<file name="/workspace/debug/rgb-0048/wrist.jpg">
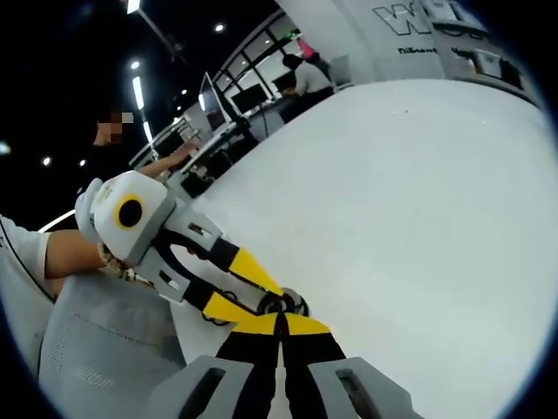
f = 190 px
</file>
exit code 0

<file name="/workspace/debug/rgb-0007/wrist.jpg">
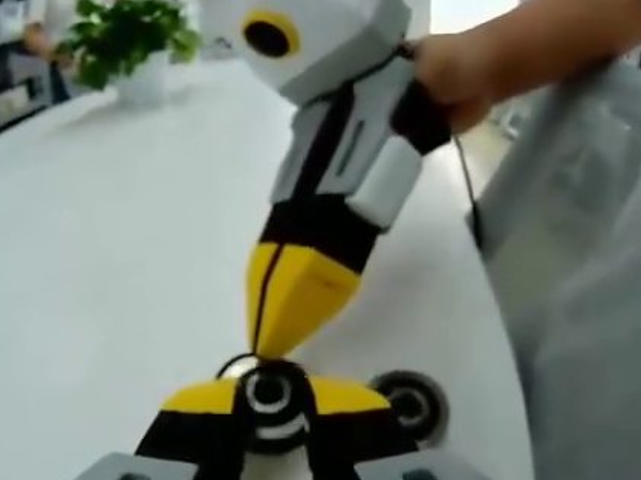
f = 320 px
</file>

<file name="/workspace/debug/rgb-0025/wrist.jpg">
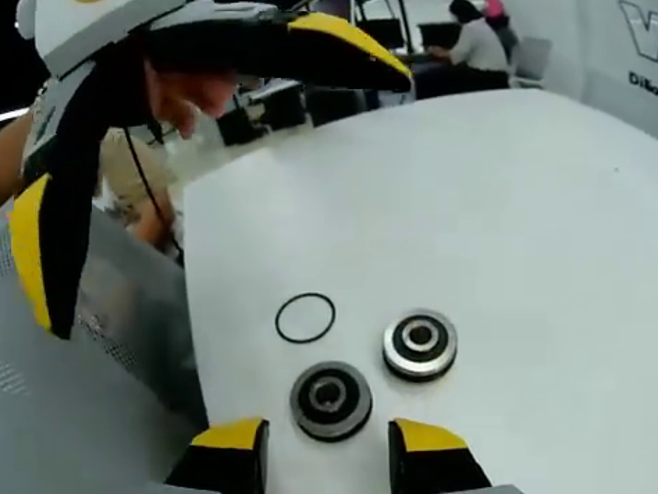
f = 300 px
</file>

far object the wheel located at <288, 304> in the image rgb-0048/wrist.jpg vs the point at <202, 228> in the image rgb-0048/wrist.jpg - the point at <202, 228> in the image rgb-0048/wrist.jpg
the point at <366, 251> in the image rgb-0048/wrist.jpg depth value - 5.9in
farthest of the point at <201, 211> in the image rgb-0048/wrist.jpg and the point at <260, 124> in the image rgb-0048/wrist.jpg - the point at <260, 124> in the image rgb-0048/wrist.jpg
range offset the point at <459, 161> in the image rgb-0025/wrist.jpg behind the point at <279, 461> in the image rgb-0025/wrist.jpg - 8.6in
